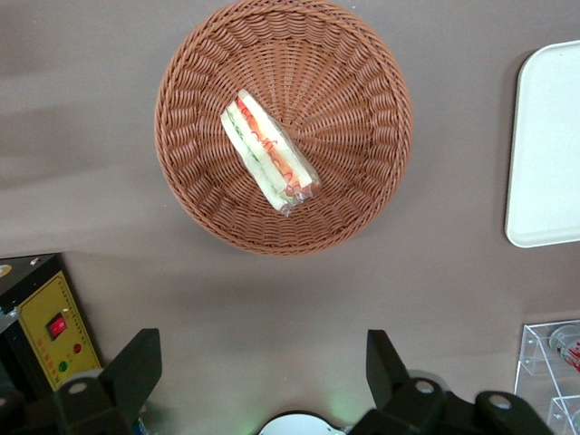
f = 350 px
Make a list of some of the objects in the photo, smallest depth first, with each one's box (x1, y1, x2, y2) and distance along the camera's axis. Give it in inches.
wrapped sandwich: [221, 90, 320, 216], 13.9 in
brown wicker basket: [155, 0, 412, 256], 16.6 in
black and yellow machine: [0, 254, 101, 401], 18.1 in
white tray: [506, 41, 580, 247], 19.3 in
clear acrylic rack: [515, 320, 580, 435], 24.1 in

